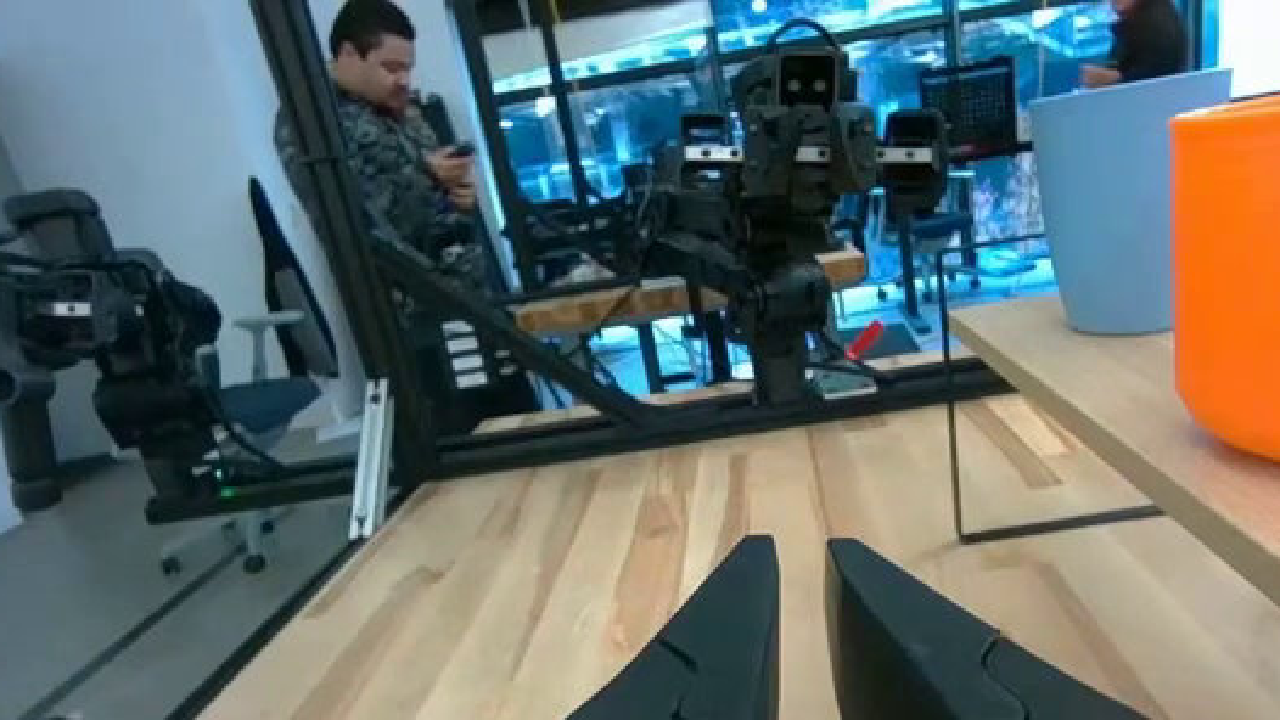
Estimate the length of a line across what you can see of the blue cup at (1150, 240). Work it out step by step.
Physical size ~ 10.1 cm
Endpoints: (1128, 87), (1163, 330)
Size in the image = sqrt((1163 - 1128)**2 + (330 - 87)**2) = 246 px
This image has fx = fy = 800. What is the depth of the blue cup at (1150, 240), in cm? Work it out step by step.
Depth = focal length * physical size / size in the image = 800 * 10.1 / 246 = 32.8 cm
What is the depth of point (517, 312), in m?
1.750
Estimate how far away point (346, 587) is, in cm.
57.6
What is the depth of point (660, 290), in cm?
171.2
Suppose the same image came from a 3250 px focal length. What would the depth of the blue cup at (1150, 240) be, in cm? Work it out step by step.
Depth = focal length * physical size / size in the image = 3250 * 10.1 / 246 = 133.4 cm
